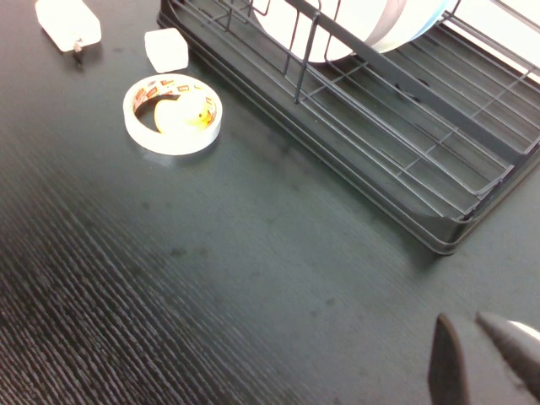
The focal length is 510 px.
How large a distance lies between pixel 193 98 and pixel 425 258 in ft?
0.843

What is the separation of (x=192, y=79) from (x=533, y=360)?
18.50 inches

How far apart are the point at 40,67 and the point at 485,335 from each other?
523 millimetres

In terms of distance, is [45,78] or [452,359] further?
[45,78]

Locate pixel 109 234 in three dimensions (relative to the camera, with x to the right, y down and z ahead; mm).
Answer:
(-129, 17, 418)

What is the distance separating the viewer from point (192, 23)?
1.871 feet

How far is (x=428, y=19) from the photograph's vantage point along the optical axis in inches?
20.48

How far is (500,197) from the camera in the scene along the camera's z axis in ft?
1.666

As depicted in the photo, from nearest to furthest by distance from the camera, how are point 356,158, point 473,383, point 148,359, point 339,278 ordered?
1. point 473,383
2. point 148,359
3. point 339,278
4. point 356,158

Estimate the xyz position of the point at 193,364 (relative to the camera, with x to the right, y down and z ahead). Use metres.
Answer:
(-0.053, 0.108, 0.368)

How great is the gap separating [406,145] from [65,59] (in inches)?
14.07

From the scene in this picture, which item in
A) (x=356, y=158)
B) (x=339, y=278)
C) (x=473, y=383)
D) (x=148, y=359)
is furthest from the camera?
(x=356, y=158)

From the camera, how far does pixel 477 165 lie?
0.523 m

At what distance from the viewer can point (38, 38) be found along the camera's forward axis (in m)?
0.540

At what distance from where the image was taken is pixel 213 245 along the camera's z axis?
1.406 feet

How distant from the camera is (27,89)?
0.495 m

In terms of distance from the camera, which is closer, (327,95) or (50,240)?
(50,240)

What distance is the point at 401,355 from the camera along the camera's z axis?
0.399 m

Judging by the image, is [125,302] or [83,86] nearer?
[125,302]

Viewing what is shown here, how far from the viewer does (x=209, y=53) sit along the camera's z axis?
1.816 ft

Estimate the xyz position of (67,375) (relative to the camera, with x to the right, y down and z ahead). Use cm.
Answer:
(-13.6, 11.0, 34.9)

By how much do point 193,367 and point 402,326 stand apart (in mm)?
169

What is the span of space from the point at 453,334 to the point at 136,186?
38.2 cm
